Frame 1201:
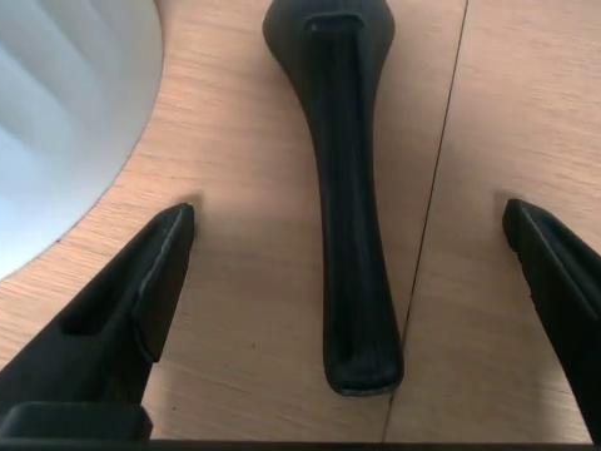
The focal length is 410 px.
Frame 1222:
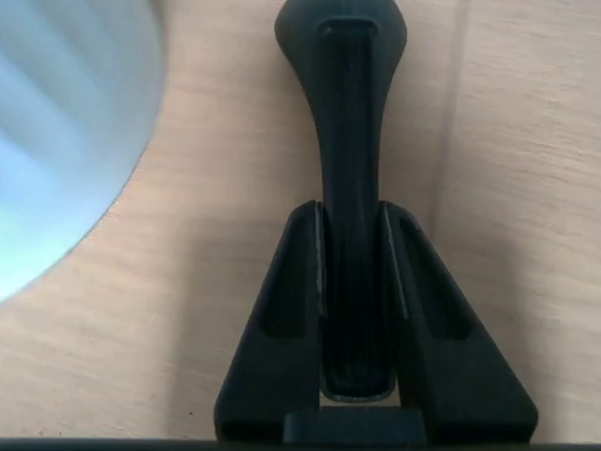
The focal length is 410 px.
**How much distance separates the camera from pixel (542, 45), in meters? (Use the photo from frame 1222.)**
~0.156 meters.

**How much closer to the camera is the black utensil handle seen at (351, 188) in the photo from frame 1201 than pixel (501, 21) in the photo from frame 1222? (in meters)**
0.032 meters.

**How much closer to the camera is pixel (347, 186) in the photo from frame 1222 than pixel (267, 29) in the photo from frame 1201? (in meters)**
0.031 meters.

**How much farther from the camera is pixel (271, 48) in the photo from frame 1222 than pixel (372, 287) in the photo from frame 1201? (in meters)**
0.035 meters.

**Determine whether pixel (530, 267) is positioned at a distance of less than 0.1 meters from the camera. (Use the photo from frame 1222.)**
No.

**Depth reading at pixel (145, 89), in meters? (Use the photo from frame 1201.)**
~0.143 meters.

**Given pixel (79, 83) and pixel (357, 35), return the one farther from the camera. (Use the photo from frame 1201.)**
Pixel (357, 35).

